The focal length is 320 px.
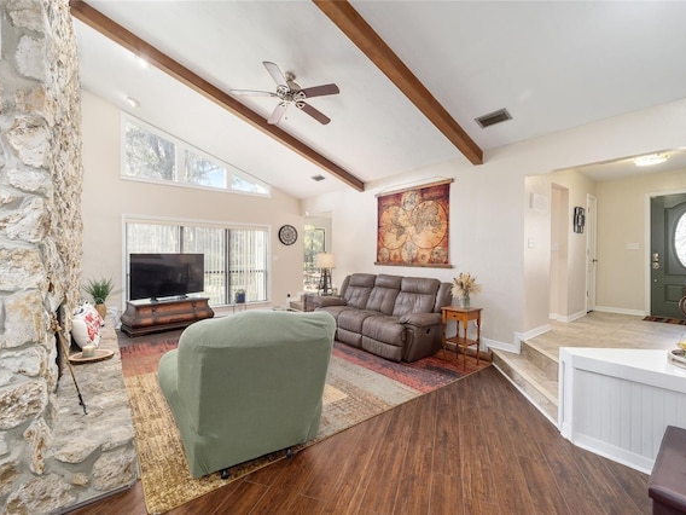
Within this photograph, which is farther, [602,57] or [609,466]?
[602,57]

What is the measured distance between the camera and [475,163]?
4311 mm

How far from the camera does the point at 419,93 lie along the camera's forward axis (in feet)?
10.9

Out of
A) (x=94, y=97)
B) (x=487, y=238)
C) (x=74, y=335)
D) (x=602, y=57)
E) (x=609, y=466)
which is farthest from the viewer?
(x=94, y=97)

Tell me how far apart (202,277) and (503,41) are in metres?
5.70

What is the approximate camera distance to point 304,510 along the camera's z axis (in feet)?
5.62

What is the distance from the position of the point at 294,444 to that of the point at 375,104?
366cm

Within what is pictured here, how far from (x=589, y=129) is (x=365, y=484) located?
3.85 meters

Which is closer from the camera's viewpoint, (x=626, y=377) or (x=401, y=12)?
(x=626, y=377)

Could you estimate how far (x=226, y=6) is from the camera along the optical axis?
3.14 metres

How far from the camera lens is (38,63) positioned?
173 centimetres

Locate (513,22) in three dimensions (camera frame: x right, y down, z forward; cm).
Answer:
(136, -186, 247)

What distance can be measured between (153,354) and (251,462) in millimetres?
2867

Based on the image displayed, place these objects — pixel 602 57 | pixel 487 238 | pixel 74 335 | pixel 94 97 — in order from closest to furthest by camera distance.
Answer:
pixel 602 57 < pixel 74 335 < pixel 487 238 < pixel 94 97

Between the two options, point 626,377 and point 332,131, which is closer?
point 626,377

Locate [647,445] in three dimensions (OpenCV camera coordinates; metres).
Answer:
(1.96, 1.20, 1.98)

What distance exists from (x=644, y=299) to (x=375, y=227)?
4.68m

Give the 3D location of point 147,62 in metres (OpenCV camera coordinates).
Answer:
(-2.42, -2.44, 4.07)

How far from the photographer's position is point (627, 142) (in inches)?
117

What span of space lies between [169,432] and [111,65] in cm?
493

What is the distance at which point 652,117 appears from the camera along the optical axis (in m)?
2.82

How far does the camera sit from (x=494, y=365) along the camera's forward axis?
390cm

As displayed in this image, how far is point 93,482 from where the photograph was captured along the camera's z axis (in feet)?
5.91
